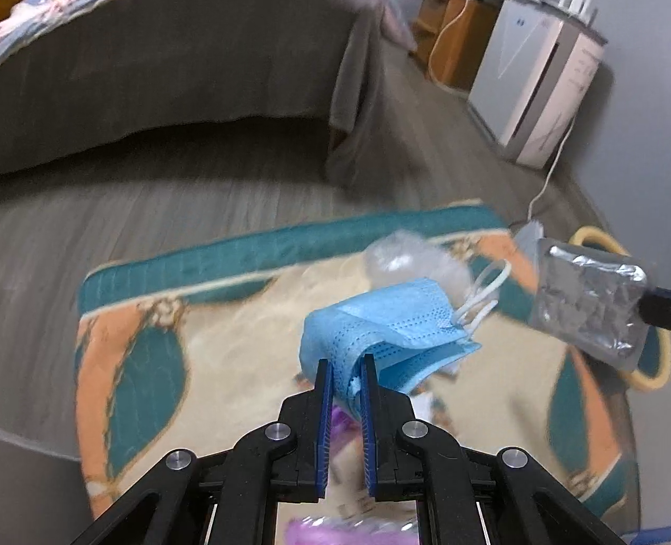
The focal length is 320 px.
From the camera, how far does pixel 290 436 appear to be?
0.234ft

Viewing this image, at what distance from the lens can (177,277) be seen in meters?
0.283

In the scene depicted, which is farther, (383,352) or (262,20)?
(262,20)

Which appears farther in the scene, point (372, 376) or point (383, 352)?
point (383, 352)

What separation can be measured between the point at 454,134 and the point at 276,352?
105.2 centimetres

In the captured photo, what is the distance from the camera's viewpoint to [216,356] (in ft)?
0.838

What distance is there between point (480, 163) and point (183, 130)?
93.5 cm

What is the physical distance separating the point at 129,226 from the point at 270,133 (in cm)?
47.0

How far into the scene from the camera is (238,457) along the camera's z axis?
0.205 ft

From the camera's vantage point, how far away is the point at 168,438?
8.18 inches

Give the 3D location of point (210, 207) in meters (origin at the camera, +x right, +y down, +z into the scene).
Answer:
(-0.274, -0.144, 0.668)

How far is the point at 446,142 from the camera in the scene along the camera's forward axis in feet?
3.188

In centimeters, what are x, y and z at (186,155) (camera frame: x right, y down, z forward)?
(-40.2, -31.6, 76.7)

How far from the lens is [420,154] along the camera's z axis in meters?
0.894

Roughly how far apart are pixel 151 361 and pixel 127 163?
75.0 cm

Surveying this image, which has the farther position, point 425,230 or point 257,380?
point 425,230

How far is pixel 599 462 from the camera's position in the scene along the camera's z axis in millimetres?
206
